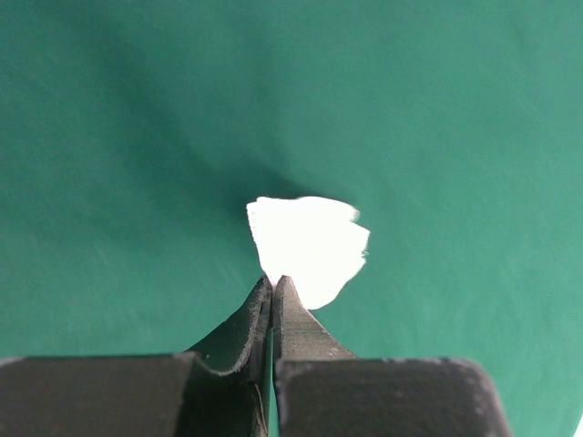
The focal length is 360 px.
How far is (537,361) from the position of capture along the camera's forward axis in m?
0.33

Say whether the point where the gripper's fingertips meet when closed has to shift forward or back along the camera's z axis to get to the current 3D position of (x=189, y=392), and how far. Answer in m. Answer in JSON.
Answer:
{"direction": "back", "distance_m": 0.114}

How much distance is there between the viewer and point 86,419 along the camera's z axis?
1.19 inches

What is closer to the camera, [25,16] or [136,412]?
[136,412]

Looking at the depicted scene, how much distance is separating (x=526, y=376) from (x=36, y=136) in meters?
0.42

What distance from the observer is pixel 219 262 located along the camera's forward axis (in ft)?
0.61

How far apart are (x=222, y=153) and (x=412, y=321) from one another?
179 mm

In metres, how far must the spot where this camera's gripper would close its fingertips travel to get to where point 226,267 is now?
0.05

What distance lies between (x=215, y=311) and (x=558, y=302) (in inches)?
11.10

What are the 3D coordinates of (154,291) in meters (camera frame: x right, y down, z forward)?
(-0.074, 0.037, 0.184)

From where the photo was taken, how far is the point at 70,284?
0.17 metres

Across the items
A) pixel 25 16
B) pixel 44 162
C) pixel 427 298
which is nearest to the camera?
pixel 25 16

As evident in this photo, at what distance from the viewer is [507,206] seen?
229 mm

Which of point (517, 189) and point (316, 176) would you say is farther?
point (517, 189)

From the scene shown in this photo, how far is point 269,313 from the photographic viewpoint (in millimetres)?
103

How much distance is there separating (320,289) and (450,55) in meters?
0.13

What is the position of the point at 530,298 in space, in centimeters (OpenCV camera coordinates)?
(18.6, 6.1, 28.0)

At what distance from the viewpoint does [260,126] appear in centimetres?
16.2

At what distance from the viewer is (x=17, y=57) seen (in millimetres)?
126

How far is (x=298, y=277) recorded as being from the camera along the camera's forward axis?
15.0 cm

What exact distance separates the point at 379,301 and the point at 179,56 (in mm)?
182

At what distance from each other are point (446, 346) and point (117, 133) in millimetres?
268

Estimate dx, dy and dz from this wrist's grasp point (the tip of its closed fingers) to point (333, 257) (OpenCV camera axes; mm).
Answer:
(25, -8, 19)

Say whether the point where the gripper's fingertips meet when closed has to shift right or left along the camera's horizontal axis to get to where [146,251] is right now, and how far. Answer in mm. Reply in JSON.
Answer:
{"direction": "left", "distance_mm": 66}

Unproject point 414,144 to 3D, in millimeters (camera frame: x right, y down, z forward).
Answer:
(62, -41, 189)

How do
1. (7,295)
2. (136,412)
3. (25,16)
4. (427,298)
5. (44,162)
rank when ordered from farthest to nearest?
1. (427,298)
2. (7,295)
3. (44,162)
4. (25,16)
5. (136,412)
